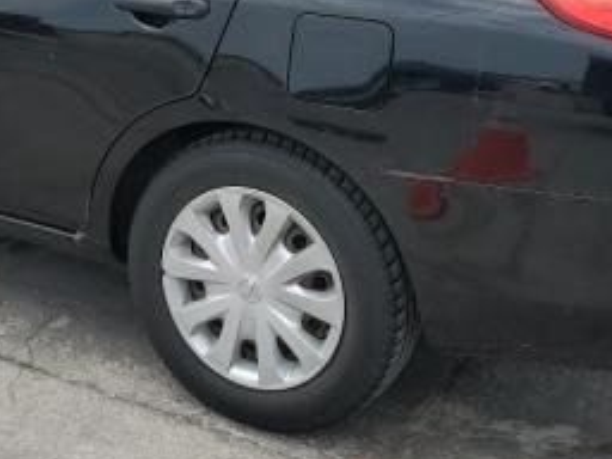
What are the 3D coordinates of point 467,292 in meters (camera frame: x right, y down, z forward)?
(0.32, 0.12, 2.61)

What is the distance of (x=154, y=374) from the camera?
3215mm

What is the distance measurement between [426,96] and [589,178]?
335mm

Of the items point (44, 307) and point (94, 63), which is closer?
point (94, 63)

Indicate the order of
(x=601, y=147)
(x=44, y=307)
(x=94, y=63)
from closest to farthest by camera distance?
1. (x=601, y=147)
2. (x=94, y=63)
3. (x=44, y=307)

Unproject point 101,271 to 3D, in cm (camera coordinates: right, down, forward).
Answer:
(-61, 13, 381)

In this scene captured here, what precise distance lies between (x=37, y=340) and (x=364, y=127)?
1.25 m

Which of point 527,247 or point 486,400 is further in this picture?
point 486,400

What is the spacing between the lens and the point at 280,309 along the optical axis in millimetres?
2805

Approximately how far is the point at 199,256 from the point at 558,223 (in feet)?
2.72

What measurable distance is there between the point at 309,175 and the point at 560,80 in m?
0.56

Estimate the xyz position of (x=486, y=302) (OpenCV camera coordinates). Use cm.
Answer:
(35, 14, 260)

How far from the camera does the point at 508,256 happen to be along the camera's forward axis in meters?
2.54

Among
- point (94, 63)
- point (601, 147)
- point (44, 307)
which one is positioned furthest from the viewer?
point (44, 307)

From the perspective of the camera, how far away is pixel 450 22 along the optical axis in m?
2.46

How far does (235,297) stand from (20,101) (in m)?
0.70

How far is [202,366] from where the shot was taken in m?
2.97

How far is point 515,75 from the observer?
2414 mm

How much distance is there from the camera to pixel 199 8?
8.77ft

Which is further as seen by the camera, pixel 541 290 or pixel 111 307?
pixel 111 307

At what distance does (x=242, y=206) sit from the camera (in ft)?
9.09

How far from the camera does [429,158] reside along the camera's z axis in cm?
252

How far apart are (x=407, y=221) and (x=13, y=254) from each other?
169 cm
